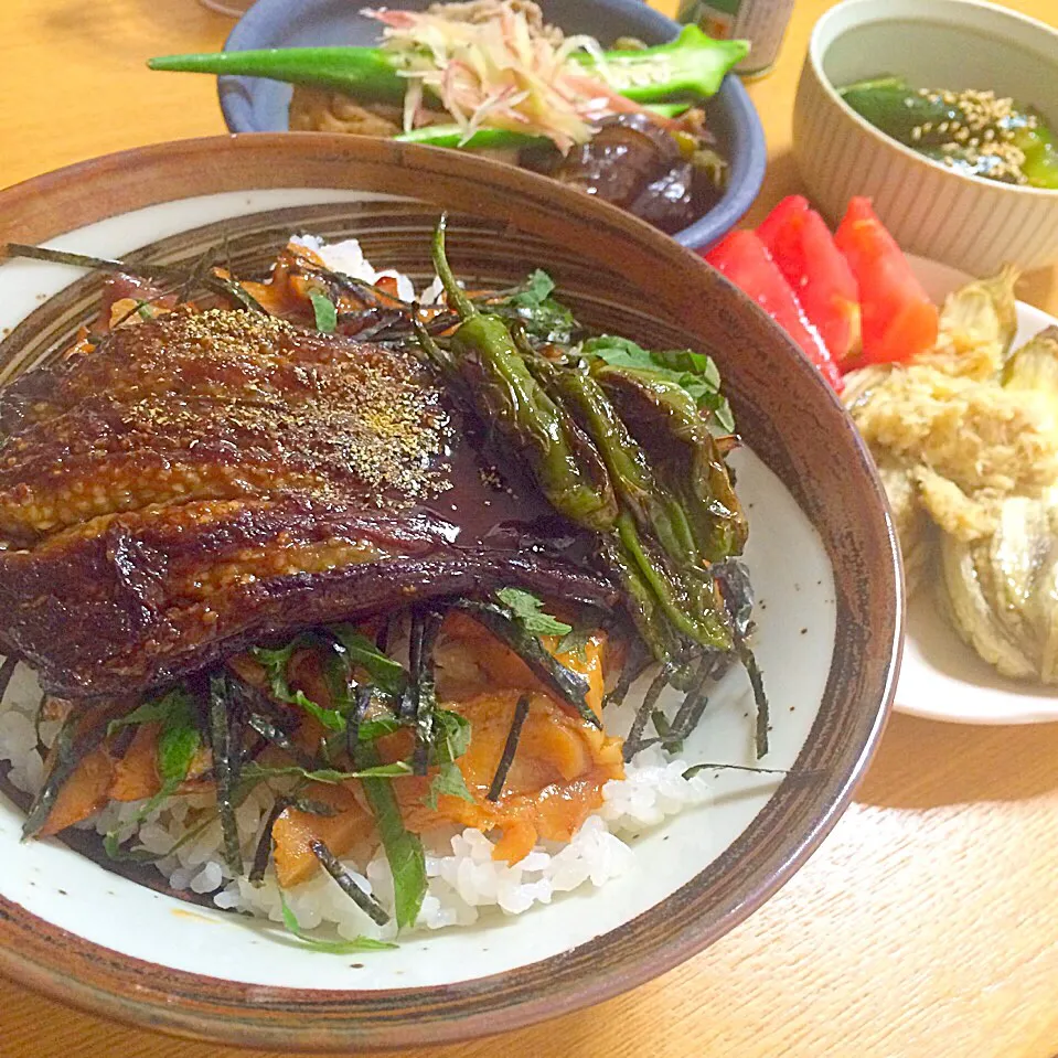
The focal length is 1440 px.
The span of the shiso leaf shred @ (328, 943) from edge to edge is 0.1 inches.
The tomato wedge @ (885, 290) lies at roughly 16.2 inches from the camera.
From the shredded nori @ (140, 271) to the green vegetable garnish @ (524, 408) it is 3.7 inches.
